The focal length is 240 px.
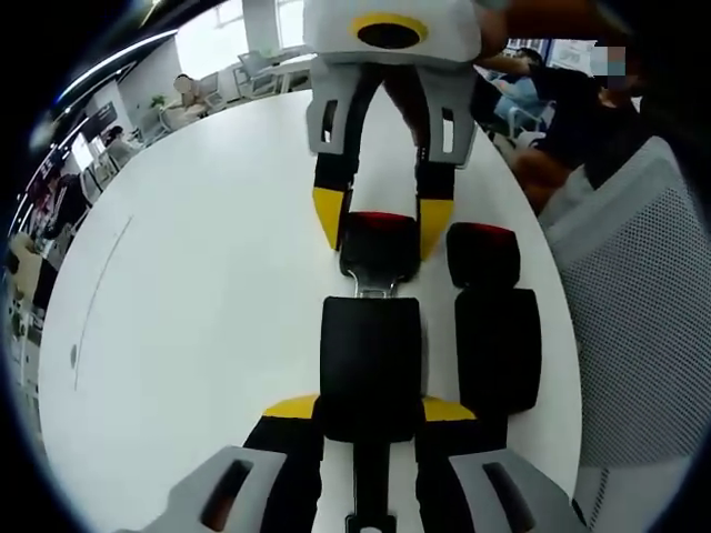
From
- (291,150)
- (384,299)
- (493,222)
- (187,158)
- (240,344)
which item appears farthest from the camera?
(187,158)

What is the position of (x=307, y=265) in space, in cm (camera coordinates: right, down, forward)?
(-4.3, -1.2, 17.3)

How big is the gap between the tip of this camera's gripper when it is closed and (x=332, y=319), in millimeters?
45

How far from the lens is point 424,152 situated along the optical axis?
0.128 m

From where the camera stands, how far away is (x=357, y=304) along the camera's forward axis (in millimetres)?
121

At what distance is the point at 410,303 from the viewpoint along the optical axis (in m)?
0.121

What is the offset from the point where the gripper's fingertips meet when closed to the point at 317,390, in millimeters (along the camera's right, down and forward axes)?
(-33, 7, 16)

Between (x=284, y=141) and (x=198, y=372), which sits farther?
(x=284, y=141)

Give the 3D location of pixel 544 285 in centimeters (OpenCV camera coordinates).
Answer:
(15.7, 0.3, 16.2)

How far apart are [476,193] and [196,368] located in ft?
0.978

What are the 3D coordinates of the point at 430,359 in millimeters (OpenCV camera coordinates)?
(41, 48, 139)

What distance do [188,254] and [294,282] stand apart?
4.99 inches

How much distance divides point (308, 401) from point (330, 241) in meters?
0.116

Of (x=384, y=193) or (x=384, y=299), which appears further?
(x=384, y=193)

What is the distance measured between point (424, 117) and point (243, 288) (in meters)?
0.178

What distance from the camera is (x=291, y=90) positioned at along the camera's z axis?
193.6cm

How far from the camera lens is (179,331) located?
0.147 m

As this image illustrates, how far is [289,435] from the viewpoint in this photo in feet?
0.227

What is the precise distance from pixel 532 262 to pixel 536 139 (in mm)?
1009

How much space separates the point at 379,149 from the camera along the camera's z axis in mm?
253

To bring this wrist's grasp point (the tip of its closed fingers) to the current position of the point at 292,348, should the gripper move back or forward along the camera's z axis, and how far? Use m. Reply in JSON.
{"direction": "forward", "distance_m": 0.028}

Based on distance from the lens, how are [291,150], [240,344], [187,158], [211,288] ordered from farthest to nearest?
[187,158] → [291,150] → [211,288] → [240,344]

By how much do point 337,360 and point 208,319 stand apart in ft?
0.390

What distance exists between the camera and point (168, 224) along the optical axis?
208 millimetres

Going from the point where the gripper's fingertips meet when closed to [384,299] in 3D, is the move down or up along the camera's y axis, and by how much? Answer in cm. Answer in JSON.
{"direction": "up", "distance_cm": 5.0}

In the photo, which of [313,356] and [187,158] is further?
[187,158]

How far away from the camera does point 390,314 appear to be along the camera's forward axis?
0.117 meters
